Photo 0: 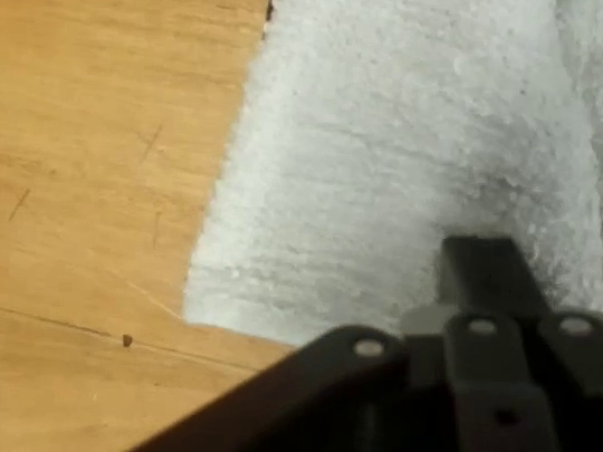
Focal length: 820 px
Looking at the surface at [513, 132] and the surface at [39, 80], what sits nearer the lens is the surface at [513, 132].
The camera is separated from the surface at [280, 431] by 4.1 in.
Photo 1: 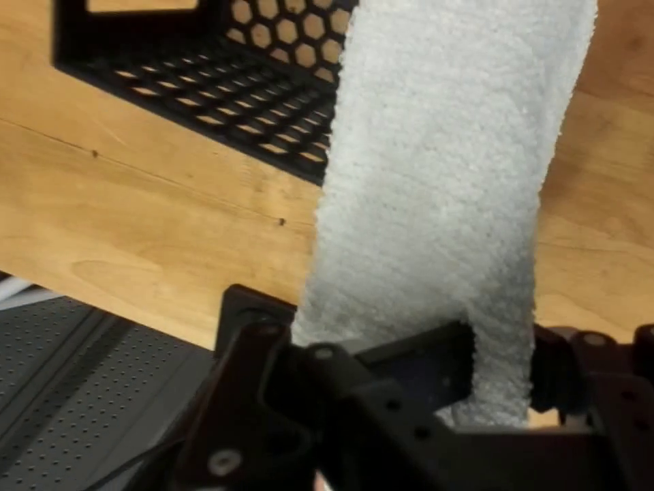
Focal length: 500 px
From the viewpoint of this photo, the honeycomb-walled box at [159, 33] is 10.9 in away.
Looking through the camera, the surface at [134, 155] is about 15.4 in away.
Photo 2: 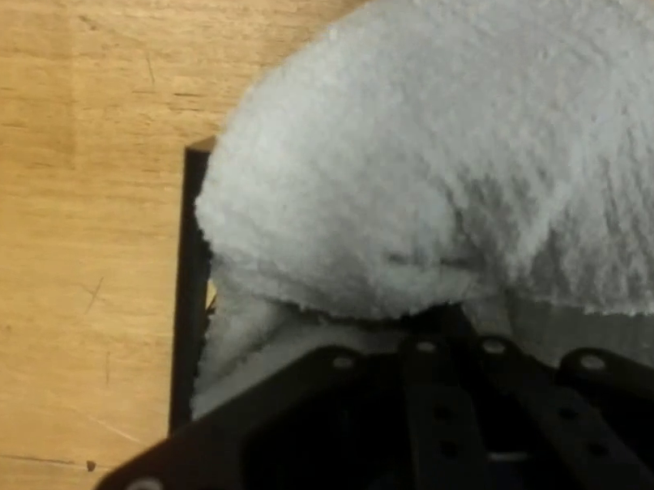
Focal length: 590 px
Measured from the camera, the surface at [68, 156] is 10.4 in away.
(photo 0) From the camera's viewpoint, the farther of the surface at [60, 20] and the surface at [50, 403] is the surface at [50, 403].
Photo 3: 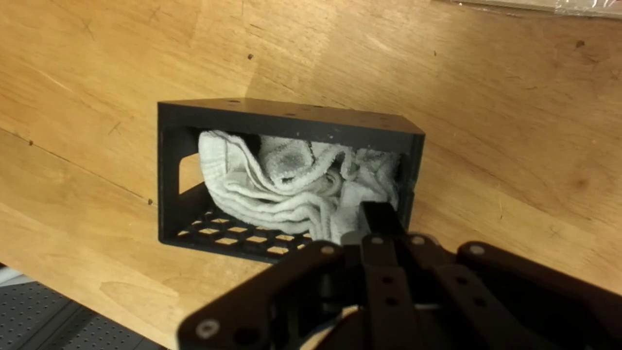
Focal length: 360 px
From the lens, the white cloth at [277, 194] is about 8.9 in away.
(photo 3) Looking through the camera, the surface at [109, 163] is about 13.6 in away.
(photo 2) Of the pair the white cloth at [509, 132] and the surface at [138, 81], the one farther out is the surface at [138, 81].
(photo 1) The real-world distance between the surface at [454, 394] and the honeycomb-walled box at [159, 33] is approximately 10.1 in.
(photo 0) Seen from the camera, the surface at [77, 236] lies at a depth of 14.3 in.
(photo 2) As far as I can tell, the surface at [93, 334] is 11.2 in from the camera.
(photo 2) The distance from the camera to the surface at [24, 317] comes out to 11.2 in.
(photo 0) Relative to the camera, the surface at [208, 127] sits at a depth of 13.2 in.
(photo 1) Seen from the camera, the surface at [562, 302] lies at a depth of 13.6 in.
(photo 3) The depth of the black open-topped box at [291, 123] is 6.8 in.
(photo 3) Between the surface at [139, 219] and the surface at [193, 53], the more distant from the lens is the surface at [139, 219].
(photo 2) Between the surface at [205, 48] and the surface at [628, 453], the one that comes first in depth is the surface at [628, 453].
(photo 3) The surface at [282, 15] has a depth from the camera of 11.4 in.
